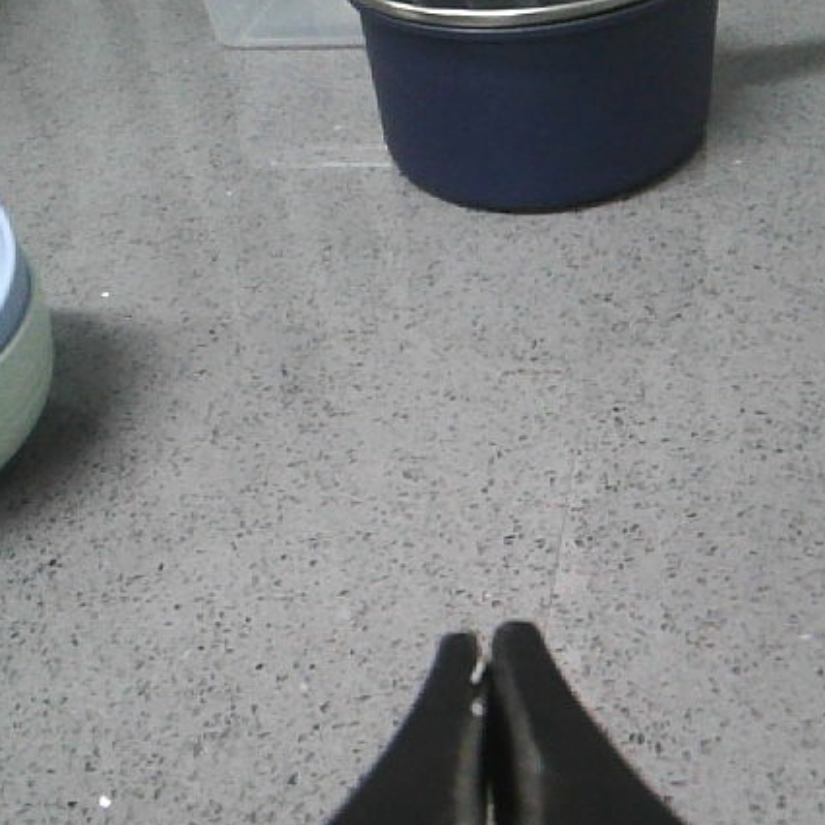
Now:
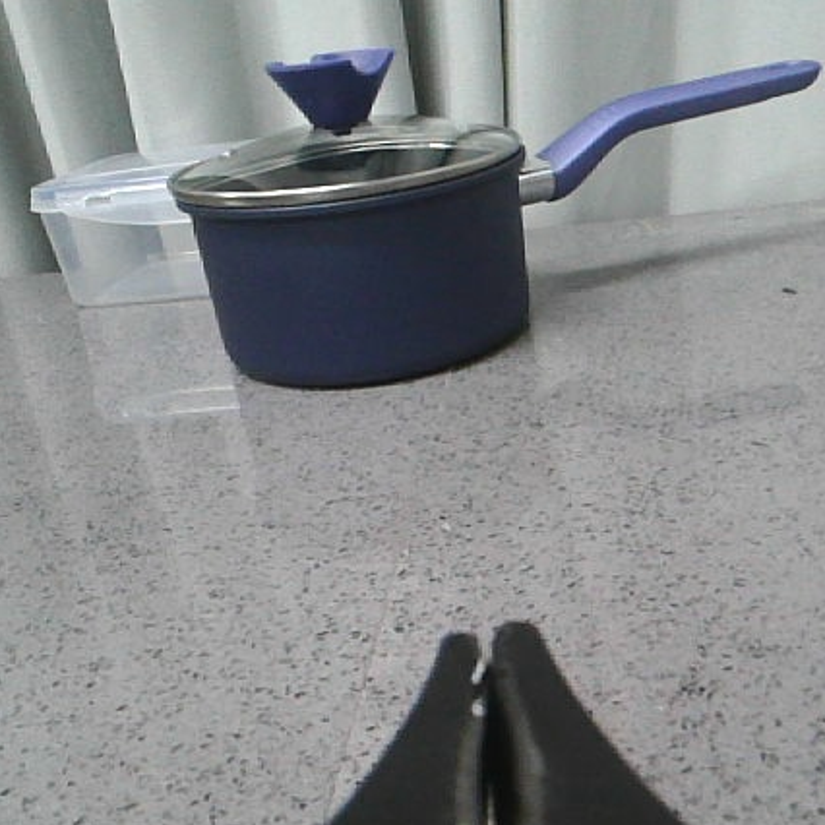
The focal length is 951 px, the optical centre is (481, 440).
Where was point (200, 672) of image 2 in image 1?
[406, 564]
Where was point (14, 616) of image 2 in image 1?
[234, 474]
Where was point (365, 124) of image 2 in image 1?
out of view
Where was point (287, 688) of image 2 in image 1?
[483, 594]
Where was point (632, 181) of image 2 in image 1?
out of view
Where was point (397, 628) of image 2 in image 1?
[578, 541]
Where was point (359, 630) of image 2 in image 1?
[543, 538]
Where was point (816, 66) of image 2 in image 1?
out of view
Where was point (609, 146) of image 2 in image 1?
out of view
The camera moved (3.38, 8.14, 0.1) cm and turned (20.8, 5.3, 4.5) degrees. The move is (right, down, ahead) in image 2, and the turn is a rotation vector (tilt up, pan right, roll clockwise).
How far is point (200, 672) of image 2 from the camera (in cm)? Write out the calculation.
In image 1: (406, 564)
Lens distortion: small
Without the rotation = (406, 564) rotated by (-20.8, -5.3, -4.5) degrees = (327, 965)
Shift in y = 965 - 672 = 293 px
Pixels from centre = 965 - 440 = 525 px
Depth = (focal length * move down - pixels from centre * move ahead) / shift = (951 * 8.14 - 525 * 0.1) / 293 = (7741.14 - 52.5) / 293 = 7688.64 / 293 = 26.2 cm
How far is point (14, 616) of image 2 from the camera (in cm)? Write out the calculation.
In image 1: (234, 474)
Lens distortion: small
Without the rotation = (234, 474) rotated by (-20.8, -5.3, -4.5) degrees = (128, 874)
Shift in y = 874 - 616 = 258 px
Pixels from centre = 874 - 440 = 434 px
Depth = (focal length * move down - pixels from centre * move ahead) / shift = (951 * 8.14 - 434 * 0.1) / 258 = (7741.14 - 43.4) / 258 = 7697.74 / 258 = 29.8 cm
